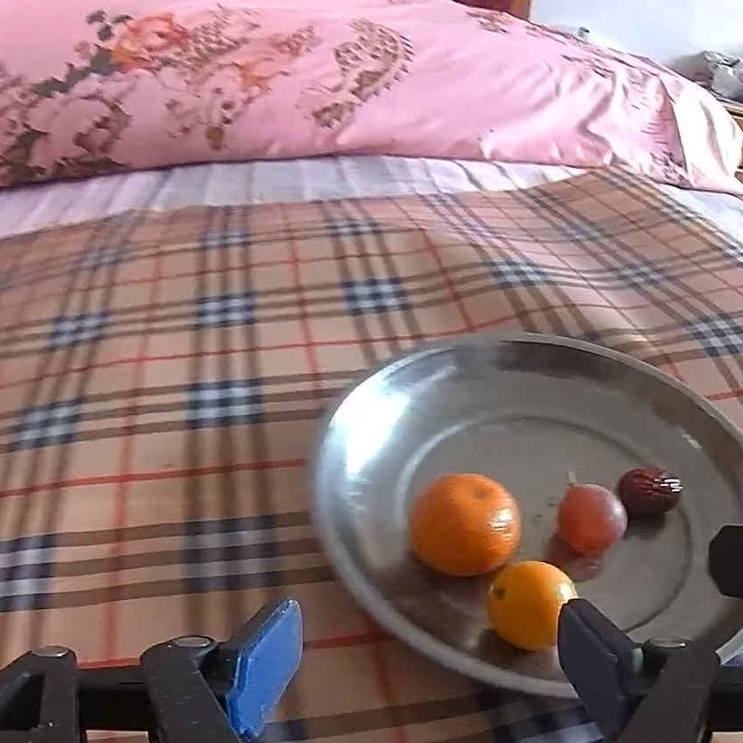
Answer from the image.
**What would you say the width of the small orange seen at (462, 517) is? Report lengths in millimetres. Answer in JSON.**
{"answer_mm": 43}

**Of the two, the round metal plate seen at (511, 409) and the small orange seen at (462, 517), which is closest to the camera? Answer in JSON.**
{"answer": "small orange"}

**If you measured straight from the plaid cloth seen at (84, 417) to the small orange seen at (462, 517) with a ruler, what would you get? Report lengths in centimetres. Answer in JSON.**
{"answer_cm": 20.7}

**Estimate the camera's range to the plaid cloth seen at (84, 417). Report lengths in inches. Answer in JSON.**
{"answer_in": 12.1}

